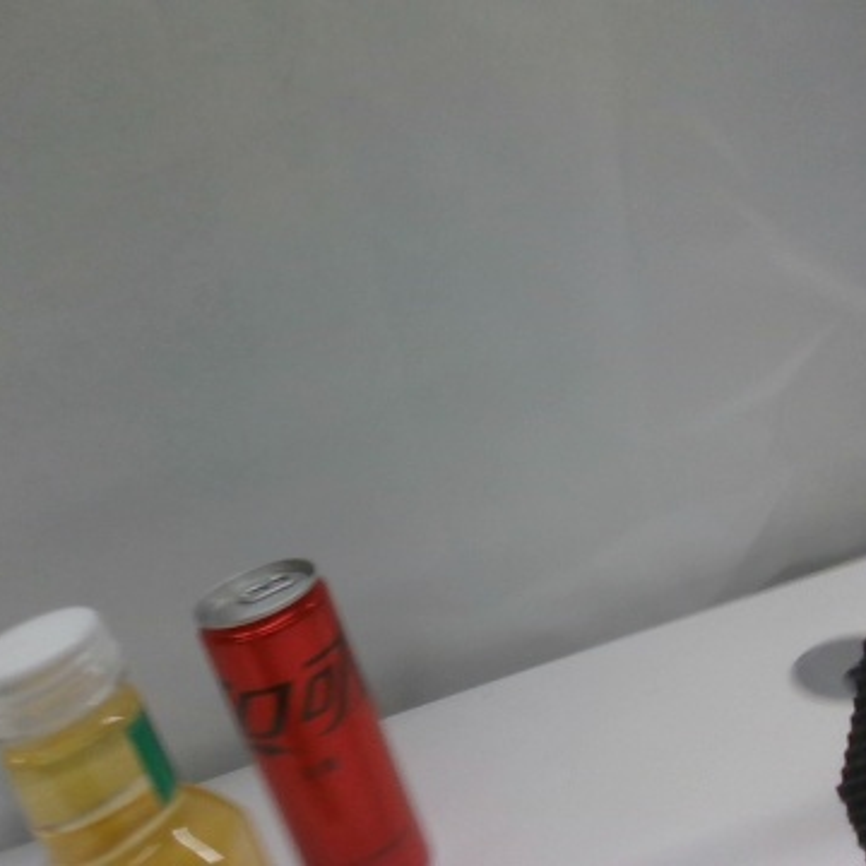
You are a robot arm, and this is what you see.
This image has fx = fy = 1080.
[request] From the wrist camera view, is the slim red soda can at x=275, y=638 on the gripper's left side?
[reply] Yes
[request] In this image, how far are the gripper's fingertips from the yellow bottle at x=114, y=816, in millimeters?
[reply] 201 mm
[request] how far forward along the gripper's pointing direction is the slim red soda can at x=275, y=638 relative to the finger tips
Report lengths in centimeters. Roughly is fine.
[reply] 27 cm
